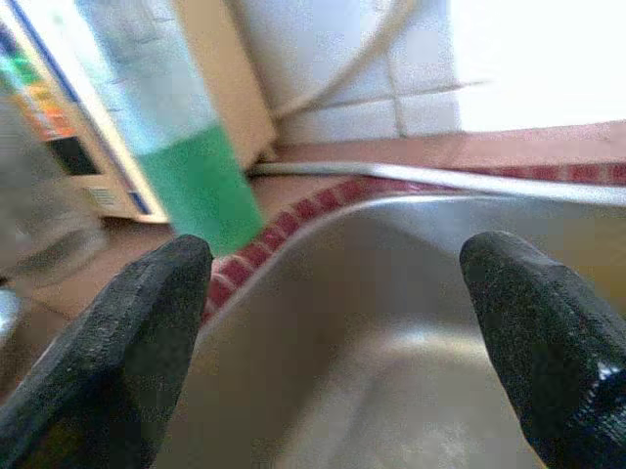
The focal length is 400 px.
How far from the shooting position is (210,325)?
0.231 m

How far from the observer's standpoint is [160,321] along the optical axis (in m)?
0.068

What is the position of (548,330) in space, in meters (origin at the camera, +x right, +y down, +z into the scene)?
(0.040, 0.018, 0.067)

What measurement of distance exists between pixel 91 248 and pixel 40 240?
1.49 inches

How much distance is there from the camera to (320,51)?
34.2 cm

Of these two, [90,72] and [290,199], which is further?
[290,199]

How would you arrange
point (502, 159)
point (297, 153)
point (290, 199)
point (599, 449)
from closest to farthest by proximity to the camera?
point (599, 449) < point (502, 159) < point (290, 199) < point (297, 153)

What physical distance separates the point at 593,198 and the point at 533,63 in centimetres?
11.3

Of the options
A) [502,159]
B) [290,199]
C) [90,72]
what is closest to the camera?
[90,72]

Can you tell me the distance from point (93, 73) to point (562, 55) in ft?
0.947

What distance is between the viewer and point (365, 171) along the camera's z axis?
29.9 centimetres

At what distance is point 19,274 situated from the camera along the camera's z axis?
0.328 meters

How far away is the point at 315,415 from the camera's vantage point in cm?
29.3

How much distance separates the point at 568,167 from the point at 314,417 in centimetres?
23.9

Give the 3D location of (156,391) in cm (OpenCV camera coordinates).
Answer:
(-2.6, 2.8, 6.6)

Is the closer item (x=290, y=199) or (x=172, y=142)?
(x=172, y=142)

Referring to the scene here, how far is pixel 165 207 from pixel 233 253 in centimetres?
5.4

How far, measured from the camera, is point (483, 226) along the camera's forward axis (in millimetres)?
249

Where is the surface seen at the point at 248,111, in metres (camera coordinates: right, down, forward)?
(-0.054, -0.100, 0.340)

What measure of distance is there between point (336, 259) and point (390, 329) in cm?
7.8

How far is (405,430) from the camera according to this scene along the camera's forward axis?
0.932 feet

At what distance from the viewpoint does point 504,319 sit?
80mm

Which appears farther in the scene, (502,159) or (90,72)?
(502,159)
